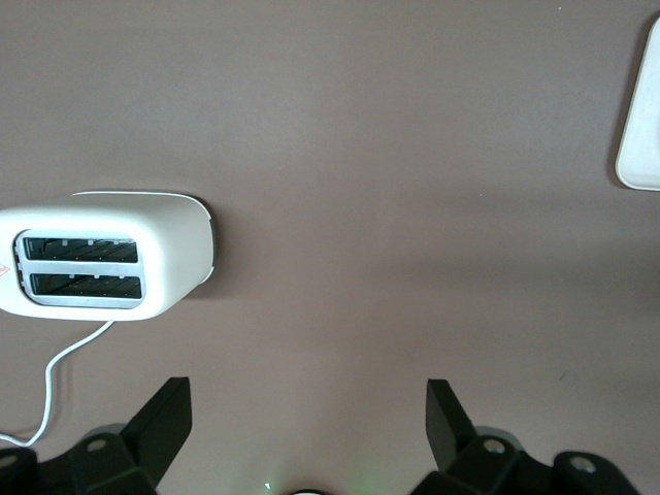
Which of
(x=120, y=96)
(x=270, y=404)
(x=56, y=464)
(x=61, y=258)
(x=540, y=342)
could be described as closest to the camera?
(x=56, y=464)

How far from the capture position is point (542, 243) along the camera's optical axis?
1.847ft

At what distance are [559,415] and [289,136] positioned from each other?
0.59m

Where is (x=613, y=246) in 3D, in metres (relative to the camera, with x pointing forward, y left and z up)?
(0.559, -0.395, 0.007)

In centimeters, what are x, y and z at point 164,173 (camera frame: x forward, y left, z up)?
(56.2, 23.8, 11.0)

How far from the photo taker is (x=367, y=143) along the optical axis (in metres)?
0.54

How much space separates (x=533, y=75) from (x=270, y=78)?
34.1 centimetres

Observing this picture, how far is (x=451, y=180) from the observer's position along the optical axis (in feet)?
1.79

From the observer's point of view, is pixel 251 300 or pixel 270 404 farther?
pixel 270 404

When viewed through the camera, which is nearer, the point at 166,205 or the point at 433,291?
the point at 166,205

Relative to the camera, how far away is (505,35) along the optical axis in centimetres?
50.0

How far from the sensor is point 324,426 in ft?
2.14

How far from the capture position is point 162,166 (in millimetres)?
560

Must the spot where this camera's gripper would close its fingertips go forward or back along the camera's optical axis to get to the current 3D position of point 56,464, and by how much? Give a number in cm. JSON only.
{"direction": "back", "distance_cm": 5.8}

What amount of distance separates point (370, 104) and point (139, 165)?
1.090 feet

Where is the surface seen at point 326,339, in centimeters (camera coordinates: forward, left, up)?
(61.4, 1.1, -13.5)

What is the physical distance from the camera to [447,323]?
1.963 ft

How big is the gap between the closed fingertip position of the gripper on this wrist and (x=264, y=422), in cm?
54.7

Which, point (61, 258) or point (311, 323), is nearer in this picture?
point (61, 258)

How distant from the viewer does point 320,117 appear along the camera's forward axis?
1.752 feet

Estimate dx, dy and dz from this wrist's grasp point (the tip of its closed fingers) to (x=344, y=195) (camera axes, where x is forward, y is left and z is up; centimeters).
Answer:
(39.4, -2.7, 14.1)

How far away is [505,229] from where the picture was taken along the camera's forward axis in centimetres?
56.0

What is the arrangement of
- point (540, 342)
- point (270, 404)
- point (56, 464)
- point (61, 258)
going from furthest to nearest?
point (270, 404), point (540, 342), point (61, 258), point (56, 464)

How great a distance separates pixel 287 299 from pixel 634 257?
0.50 metres

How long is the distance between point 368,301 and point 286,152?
24.6 cm

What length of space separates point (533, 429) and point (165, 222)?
63.1cm

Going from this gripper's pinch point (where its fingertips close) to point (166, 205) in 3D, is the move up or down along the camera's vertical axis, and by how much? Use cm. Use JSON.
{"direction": "up", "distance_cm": 12.0}
